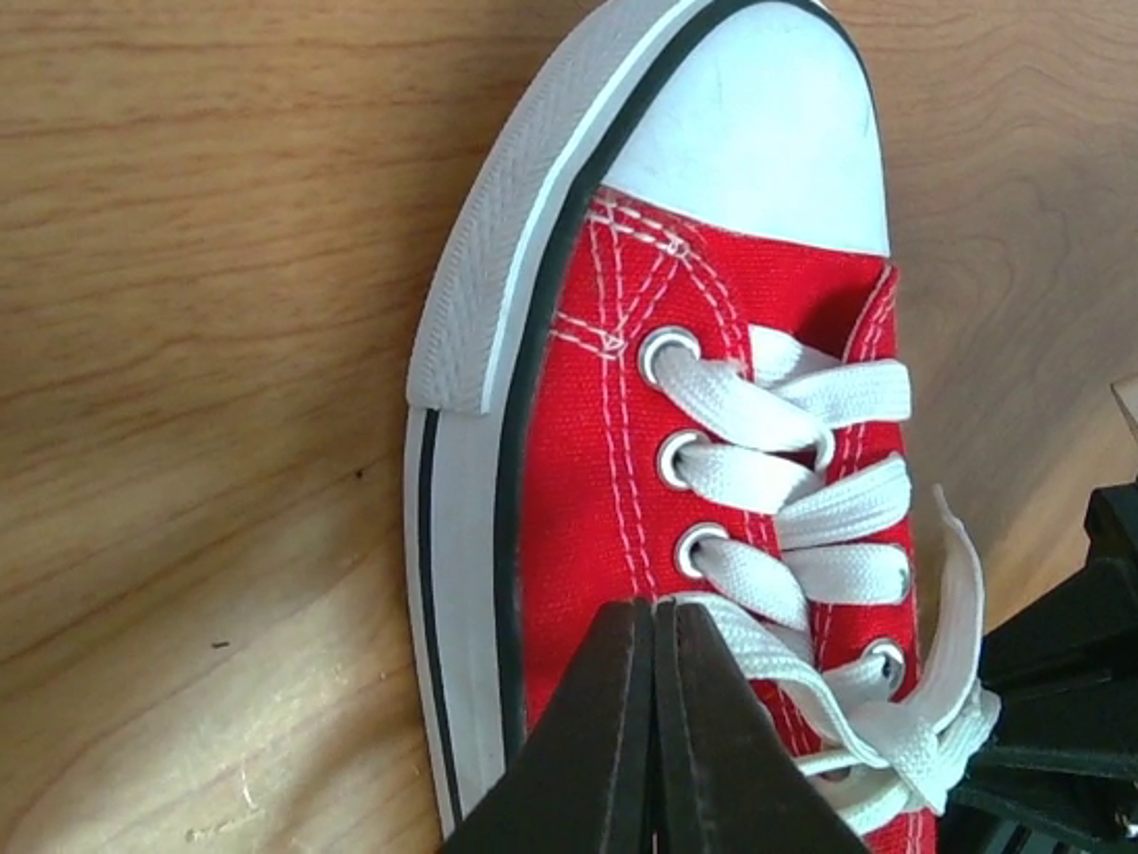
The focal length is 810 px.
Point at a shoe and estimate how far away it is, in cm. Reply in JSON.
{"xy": [660, 386], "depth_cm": 12.1}
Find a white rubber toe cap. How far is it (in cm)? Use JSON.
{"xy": [755, 144], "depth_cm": 12.6}
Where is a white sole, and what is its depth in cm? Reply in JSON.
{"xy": [471, 334], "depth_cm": 11.6}
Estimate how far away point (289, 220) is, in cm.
11.9
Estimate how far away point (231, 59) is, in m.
0.114
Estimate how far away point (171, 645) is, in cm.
10.7
